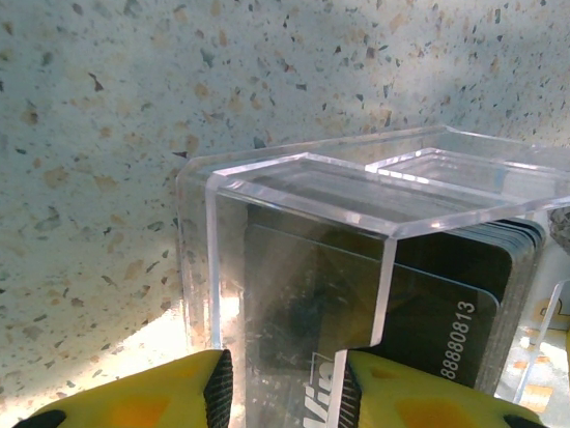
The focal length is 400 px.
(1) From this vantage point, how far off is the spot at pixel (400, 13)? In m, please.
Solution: 0.111
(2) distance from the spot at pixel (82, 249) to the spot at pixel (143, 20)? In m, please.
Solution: 0.047
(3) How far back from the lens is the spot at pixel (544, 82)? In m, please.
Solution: 0.169
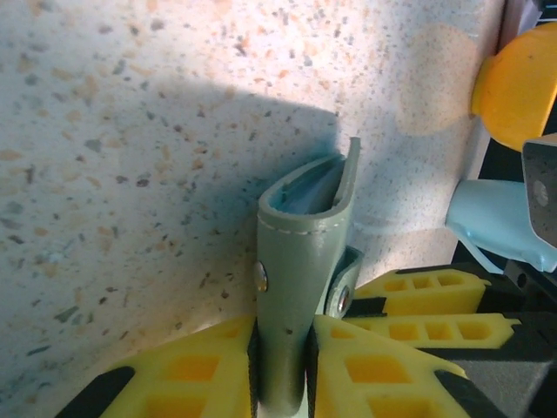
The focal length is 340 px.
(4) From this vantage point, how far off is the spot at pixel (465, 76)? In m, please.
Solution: 0.268
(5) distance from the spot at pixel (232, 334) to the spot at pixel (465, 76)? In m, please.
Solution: 0.283
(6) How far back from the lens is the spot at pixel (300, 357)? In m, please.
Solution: 0.082
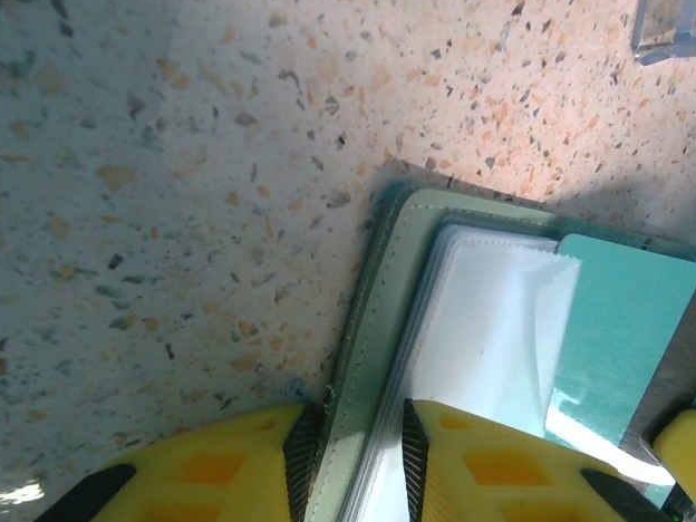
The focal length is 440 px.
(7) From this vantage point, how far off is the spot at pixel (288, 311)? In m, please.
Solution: 0.078
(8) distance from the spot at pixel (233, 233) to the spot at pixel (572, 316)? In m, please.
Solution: 0.089
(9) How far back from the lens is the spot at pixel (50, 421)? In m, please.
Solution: 0.063
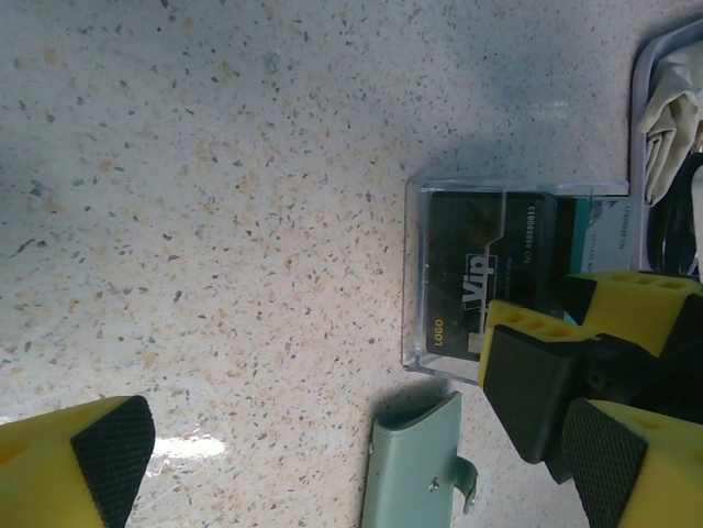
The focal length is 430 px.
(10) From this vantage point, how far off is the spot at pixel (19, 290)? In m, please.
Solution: 0.126
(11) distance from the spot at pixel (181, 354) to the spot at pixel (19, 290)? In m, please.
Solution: 0.056
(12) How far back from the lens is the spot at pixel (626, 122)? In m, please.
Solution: 0.381
